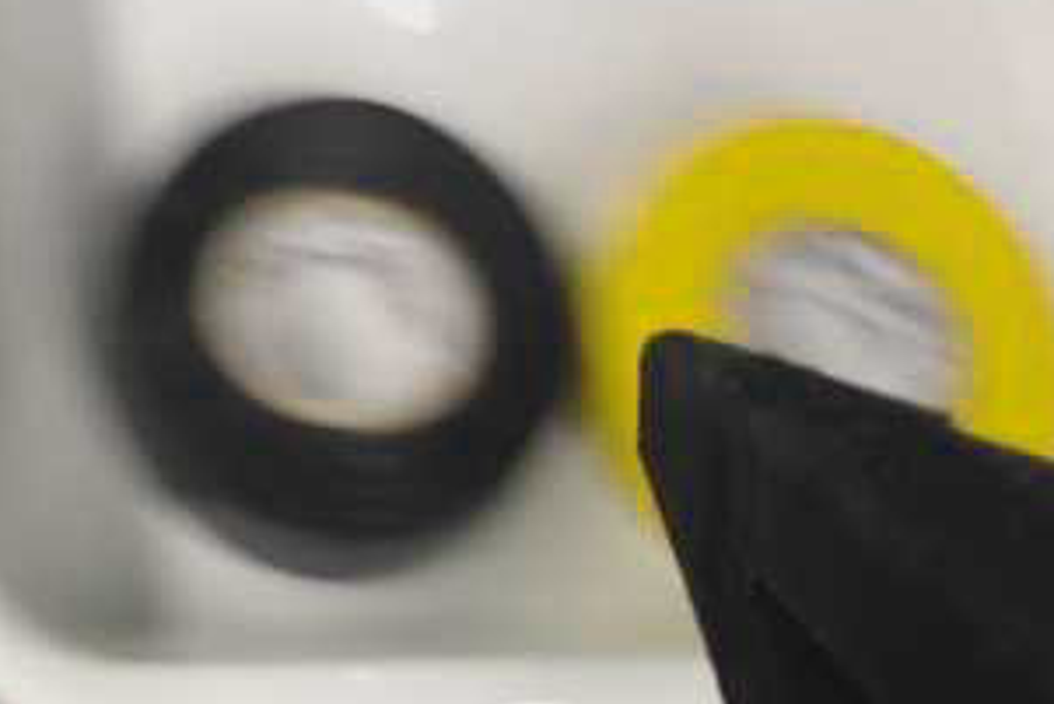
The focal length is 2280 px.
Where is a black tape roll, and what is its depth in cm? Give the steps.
Position in the image: (274, 471)
Endpoints: (158, 197), (514, 464)
Apparent size = sqrt((514 - 158)^2 + (464 - 197)^2) = 445 px
Real size ≈ 6.4 cm
Distance from the camera = focal length * real size / apparent size = 2280 * 6.4 / 445 = 32.8 cm
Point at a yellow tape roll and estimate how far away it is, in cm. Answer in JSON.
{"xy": [779, 180], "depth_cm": 35.0}
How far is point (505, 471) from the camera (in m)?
0.322
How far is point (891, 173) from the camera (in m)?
0.354
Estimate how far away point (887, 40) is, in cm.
39.2
